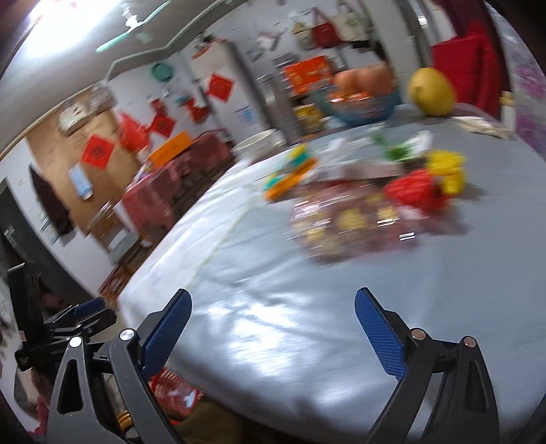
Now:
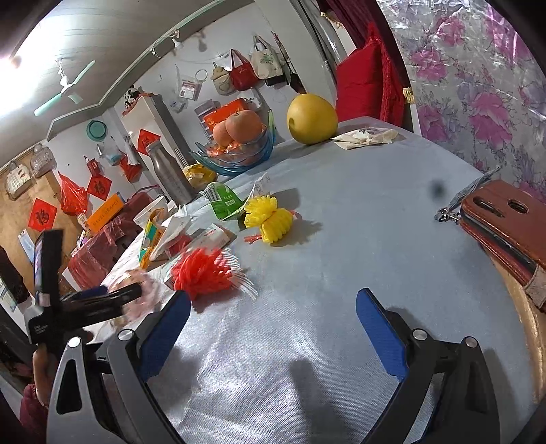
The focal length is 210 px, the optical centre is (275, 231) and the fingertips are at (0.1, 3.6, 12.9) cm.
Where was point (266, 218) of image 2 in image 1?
[458, 171]
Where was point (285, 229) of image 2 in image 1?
[463, 186]
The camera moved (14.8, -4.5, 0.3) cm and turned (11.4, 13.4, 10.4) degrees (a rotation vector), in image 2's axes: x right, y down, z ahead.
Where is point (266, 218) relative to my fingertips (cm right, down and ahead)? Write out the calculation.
Match in image 1: (458, 171)
Lens distortion: too large to triangulate
Depth by eye ≈ 20.5 cm
Right of the camera = (x − centre x) × depth ÷ focal length = (266 − 275) × 20.5 ÷ 210 = -0.9 cm
Down from the camera = (y − centre y) × depth ÷ focal length = (218 − 231) × 20.5 ÷ 210 = -1.3 cm
Offset = (right, down, depth) − fingertips = (-0.9, -1.3, 20.5) − (0.1, 3.6, 12.9) = (-1.0, -4.9, 7.6) cm
Between the fingers? no
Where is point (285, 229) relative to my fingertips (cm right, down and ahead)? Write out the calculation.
Match in image 1: (463, 186)
Lens distortion: too large to triangulate
Depth by eye ≈ 21.4 cm
Right of the camera = (x − centre x) × depth ÷ focal length = (285 − 275) × 21.4 ÷ 210 = 1.0 cm
Down from the camera = (y − centre y) × depth ÷ focal length = (229 − 231) × 21.4 ÷ 210 = -0.2 cm
Offset = (right, down, depth) − fingertips = (1.0, -0.2, 21.4) − (0.1, 3.6, 12.9) = (0.9, -3.8, 8.5) cm
Between the fingers? no
